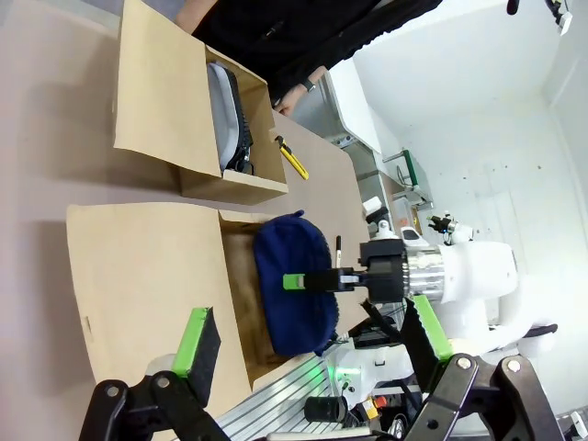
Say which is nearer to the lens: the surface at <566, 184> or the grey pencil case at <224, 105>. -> The grey pencil case at <224, 105>.
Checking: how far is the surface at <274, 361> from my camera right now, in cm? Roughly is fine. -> 53cm.
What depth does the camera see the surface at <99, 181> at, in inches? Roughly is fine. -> 15in.
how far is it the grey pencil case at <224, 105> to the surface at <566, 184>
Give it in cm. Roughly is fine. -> 351cm.
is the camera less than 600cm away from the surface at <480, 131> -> Yes.
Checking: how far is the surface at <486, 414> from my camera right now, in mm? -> 86mm.
